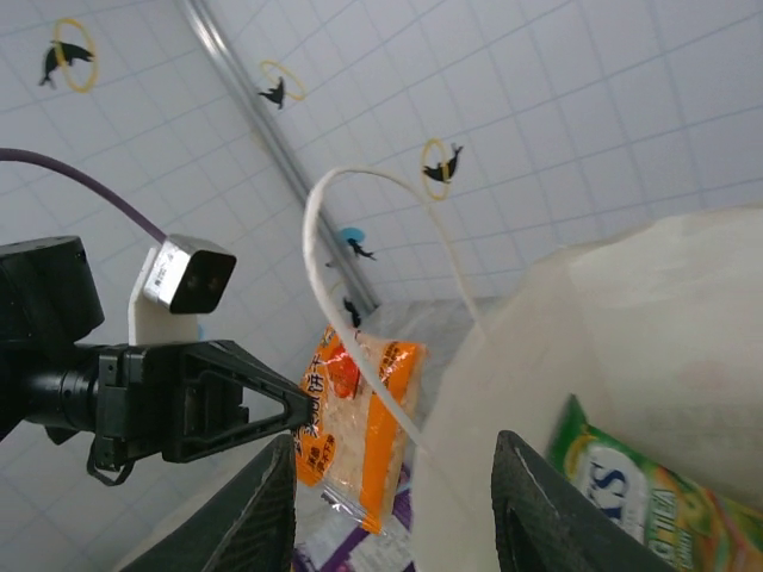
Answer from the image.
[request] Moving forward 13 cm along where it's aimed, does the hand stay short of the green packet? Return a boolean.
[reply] false
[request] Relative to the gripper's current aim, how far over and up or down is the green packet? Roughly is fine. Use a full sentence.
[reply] The in-plane displacement between the gripper axis and the green packet amounts to 15 cm to the right and 14 cm down.
